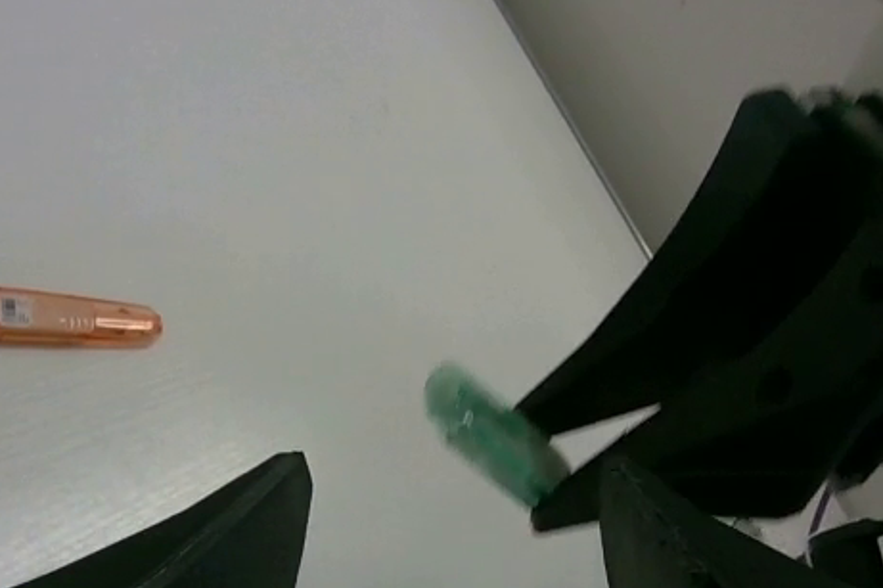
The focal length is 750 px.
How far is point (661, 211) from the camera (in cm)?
90.7
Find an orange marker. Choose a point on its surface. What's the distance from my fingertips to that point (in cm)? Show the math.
Where the fingertips would meet: pixel (446, 469), depth ~ 14.9 cm
Orange marker: pixel (67, 318), depth ~ 37.4 cm
Forward = object depth - fingertip depth = 37.4 - 14.9 = 22.5 cm
Right of the fingertips ~ -20.0 cm
Down from the fingertips ~ -4.7 cm
Total distance = sqrt(forward**2 + right**2 + down**2) = sqrt(22.5**2 + (-20.0)**2 + (-4.7)**2) = 30.5 cm
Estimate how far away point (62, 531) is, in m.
0.34
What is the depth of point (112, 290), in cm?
40.8
